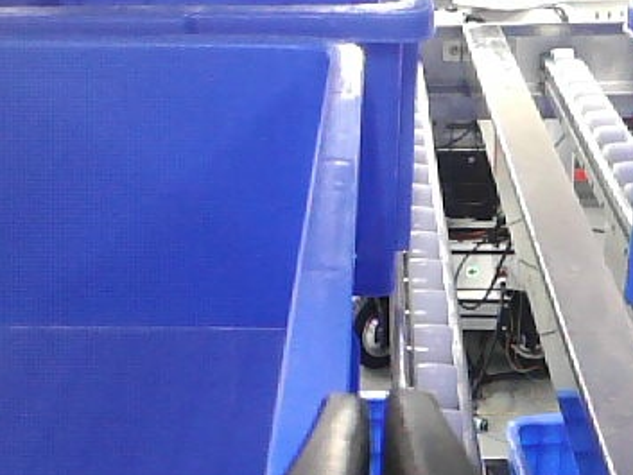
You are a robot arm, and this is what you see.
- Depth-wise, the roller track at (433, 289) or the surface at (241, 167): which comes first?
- The surface at (241, 167) is the nearer one.
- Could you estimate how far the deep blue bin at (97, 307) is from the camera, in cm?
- Around 47.9 centimetres.
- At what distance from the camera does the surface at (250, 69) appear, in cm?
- About 41.2 centimetres from the camera.
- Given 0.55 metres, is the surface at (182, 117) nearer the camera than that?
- Yes.
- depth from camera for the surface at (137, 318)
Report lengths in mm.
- That's 480 millimetres.
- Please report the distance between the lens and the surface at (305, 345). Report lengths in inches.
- About 8.3 inches.
